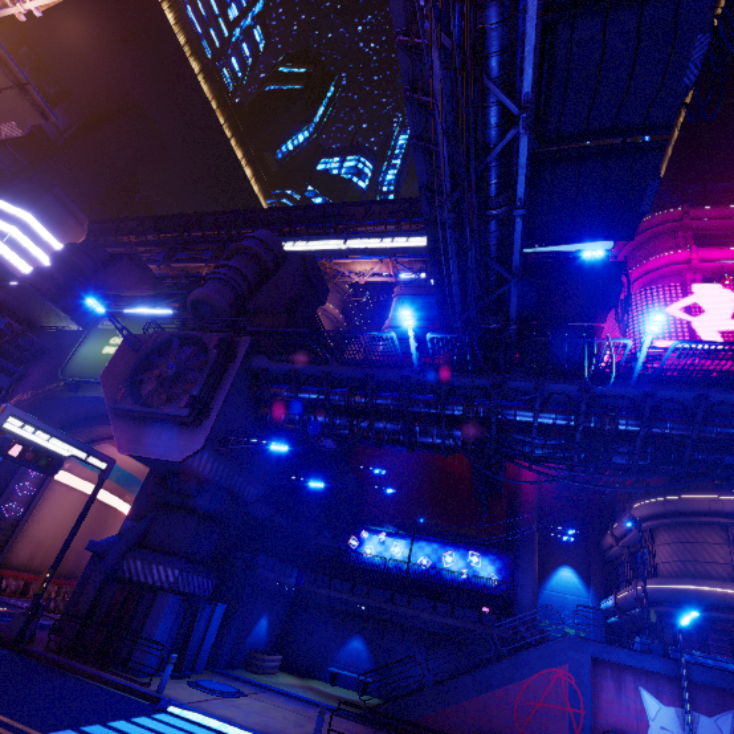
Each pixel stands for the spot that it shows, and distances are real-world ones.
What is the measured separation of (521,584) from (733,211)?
32137 millimetres

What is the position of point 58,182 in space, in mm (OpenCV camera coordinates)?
(-51993, -30934, 74424)

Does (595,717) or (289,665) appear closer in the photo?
(595,717)

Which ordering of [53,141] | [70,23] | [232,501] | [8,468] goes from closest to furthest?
1. [232,501]
2. [8,468]
3. [70,23]
4. [53,141]

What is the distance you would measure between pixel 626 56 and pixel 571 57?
1.49 m

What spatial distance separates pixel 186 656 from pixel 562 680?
14511 mm

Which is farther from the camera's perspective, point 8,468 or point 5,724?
point 8,468

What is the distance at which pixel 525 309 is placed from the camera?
2188cm

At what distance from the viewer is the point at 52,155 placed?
72807mm

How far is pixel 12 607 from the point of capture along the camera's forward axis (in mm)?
23555

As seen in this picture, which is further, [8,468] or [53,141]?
[53,141]

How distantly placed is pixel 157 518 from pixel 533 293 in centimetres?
2049

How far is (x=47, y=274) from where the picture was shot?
32505 mm

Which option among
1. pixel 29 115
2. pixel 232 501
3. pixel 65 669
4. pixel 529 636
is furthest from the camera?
pixel 529 636

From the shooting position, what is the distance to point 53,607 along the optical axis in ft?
81.8

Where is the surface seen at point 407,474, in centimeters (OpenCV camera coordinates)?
(347, 928, 3551)

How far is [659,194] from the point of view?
36.2m

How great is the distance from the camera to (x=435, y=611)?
23237mm

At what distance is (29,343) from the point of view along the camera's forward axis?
98.9ft

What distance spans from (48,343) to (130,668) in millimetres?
24626

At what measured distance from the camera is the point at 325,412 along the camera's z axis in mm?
19240

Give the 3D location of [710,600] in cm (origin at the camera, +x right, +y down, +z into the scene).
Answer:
(1693, 1155, 1996)

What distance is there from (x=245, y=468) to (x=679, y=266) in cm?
3326
